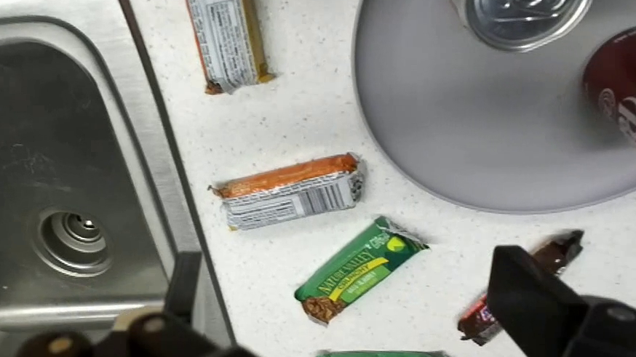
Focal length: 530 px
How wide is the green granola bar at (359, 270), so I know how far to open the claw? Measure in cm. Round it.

5 centimeters

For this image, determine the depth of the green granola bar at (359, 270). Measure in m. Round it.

0.46 meters

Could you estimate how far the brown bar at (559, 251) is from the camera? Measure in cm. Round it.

42 centimeters

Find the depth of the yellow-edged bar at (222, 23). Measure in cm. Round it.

34 centimeters

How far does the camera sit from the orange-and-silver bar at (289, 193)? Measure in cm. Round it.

41 centimeters

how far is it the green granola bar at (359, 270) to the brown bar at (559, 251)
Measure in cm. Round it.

16 centimeters

